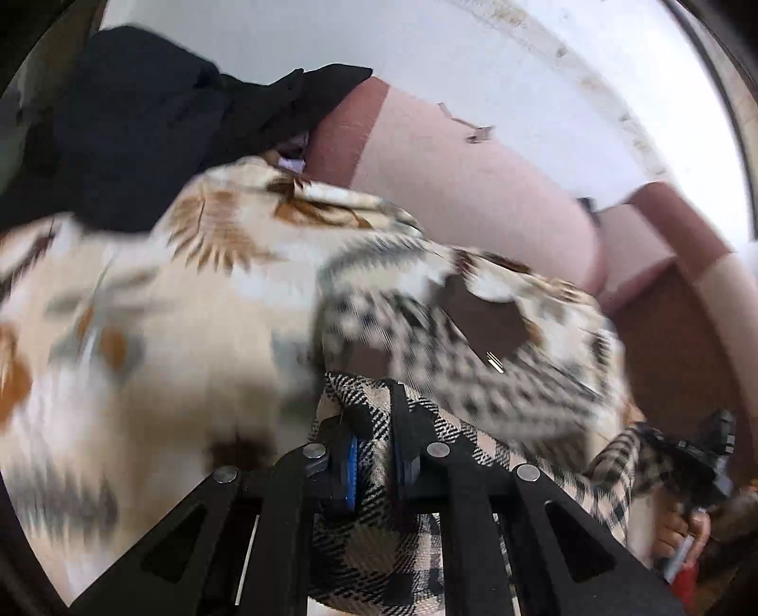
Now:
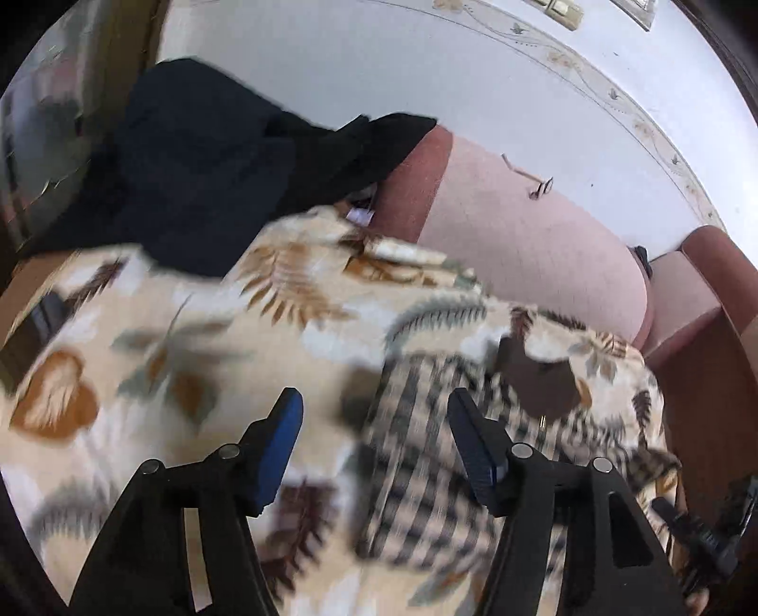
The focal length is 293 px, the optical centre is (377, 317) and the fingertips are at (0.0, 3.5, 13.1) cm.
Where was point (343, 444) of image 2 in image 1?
[277, 388]
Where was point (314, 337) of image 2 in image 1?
[242, 281]
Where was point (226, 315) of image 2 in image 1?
[151, 266]
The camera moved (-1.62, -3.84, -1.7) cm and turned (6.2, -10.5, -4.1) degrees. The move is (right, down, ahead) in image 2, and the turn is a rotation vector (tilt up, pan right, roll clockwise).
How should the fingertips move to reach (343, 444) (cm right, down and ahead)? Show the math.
Match in image 1: (277, 388)
Lens distortion: too large to triangulate
Estimated depth ≈ 26.6 cm
Right of the camera ≈ -3.3 cm
Down from the camera ≈ 12.3 cm
Offset = (right, down, depth) − fingertips = (-3.3, 12.3, 26.6) − (0.0, 3.5, 13.1) = (-3.3, 8.8, 13.5) cm
Would the fingertips close on that exact spot? no
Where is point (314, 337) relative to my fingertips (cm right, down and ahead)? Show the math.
Match in image 1: (242, 281)
Lens distortion: too large to triangulate
Estimated depth ≈ 32.9 cm
Right of the camera = (x − centre x) × depth ÷ focal length = (314 − 377) × 32.9 ÷ 293 = -7.1 cm
Down from the camera = (y − centre y) × depth ÷ focal length = (337 − 317) × 32.9 ÷ 293 = 2.2 cm
Offset = (right, down, depth) − fingertips = (-7.1, 2.2, 32.9) − (0.0, 3.5, 13.1) = (-7.1, -1.3, 19.8) cm
Would the fingertips close on that exact spot? no
